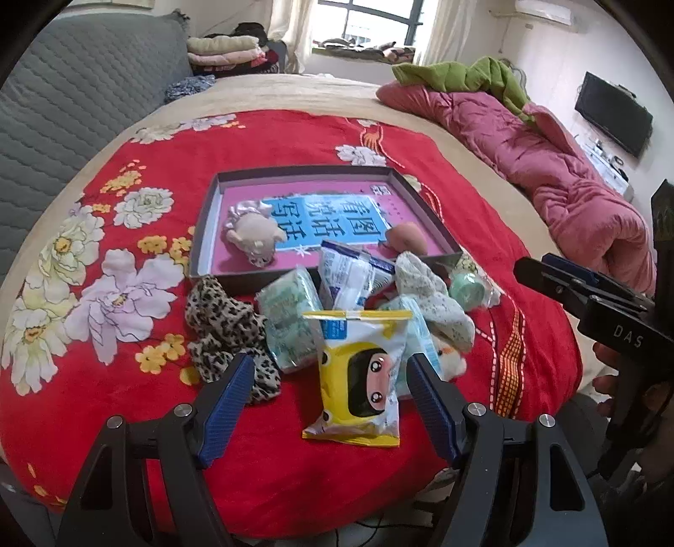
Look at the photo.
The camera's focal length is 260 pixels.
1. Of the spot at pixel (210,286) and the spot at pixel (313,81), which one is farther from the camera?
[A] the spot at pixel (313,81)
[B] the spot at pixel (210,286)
[A]
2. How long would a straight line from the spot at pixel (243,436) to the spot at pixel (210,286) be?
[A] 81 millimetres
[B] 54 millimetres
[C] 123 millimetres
[C]
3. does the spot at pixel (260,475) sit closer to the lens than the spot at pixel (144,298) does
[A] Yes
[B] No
[A]
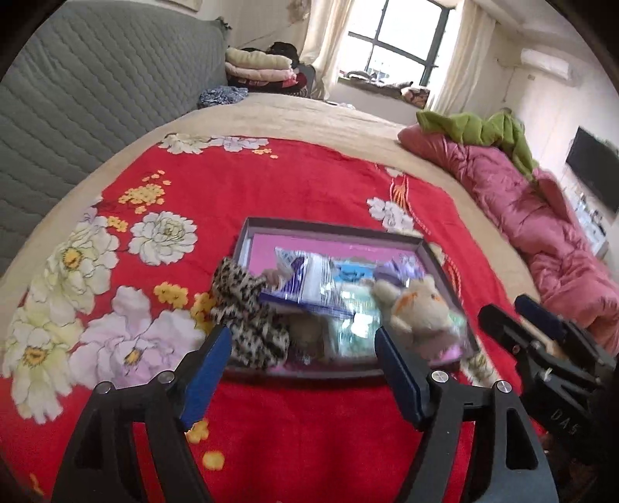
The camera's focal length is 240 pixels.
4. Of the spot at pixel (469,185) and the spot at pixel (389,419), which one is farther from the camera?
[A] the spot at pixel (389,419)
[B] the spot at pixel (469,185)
[B]
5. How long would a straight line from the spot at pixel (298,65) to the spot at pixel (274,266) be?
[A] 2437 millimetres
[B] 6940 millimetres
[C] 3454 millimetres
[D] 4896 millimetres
[A]
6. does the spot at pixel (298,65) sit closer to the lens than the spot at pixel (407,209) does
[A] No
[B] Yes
[A]
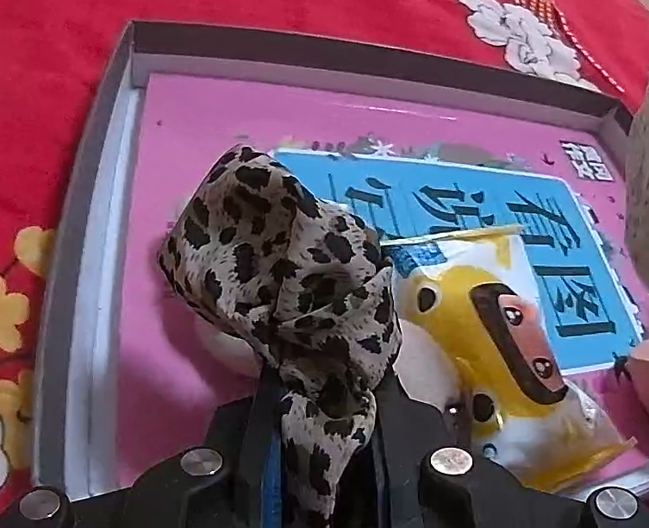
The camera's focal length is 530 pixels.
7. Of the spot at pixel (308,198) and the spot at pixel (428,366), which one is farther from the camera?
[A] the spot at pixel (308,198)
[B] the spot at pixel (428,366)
[B]
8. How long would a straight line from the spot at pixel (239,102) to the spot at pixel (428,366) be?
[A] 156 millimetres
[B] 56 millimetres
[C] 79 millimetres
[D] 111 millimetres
[A]
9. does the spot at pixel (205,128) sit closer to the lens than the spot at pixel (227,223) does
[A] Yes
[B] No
[B]
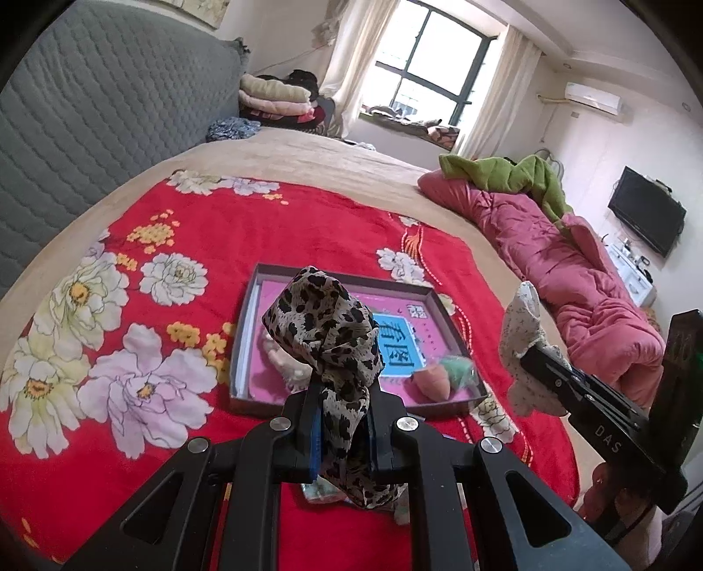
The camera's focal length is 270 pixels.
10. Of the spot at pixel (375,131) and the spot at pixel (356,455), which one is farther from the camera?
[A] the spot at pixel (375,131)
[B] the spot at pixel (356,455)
[A]
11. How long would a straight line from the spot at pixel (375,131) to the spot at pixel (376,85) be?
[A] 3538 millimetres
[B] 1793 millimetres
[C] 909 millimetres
[C]
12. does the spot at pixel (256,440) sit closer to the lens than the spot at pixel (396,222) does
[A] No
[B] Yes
[B]
